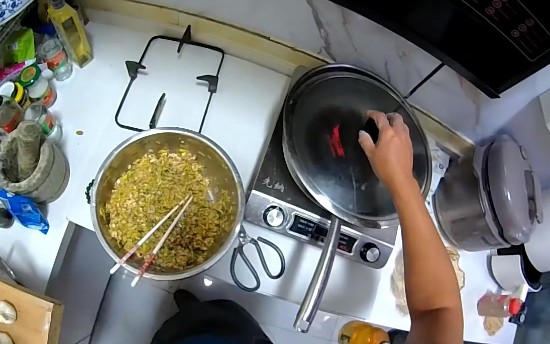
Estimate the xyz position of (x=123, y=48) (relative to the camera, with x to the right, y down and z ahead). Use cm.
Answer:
(-38.9, -33.5, 69.7)

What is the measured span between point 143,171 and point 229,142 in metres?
0.20

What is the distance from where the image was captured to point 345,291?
619mm

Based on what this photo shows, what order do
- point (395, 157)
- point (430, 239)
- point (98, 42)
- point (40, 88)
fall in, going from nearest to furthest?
point (430, 239) < point (395, 157) < point (40, 88) < point (98, 42)

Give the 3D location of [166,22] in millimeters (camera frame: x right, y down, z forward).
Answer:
(-273, -399, 708)

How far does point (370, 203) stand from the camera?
57.7 cm

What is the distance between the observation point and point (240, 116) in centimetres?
71.1

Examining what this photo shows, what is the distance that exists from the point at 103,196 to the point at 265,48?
1.681 ft

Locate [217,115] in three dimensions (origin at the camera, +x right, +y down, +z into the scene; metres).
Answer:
(-0.132, -0.131, 0.699)

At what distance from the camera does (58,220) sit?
1.795 ft

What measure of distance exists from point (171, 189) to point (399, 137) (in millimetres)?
441

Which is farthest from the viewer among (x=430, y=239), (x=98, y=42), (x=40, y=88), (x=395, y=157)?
(x=98, y=42)

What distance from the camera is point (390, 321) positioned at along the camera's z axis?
0.68m

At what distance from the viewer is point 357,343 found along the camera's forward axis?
1190mm

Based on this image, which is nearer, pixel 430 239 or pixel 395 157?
pixel 430 239

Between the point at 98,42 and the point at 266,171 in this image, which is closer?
the point at 266,171

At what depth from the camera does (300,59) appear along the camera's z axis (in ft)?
2.40

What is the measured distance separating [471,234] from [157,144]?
821mm

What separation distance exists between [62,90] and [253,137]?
520 mm

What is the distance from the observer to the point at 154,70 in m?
0.69

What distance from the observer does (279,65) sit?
0.76 m

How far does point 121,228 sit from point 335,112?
50.5cm

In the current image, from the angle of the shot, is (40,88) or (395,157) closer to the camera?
(395,157)
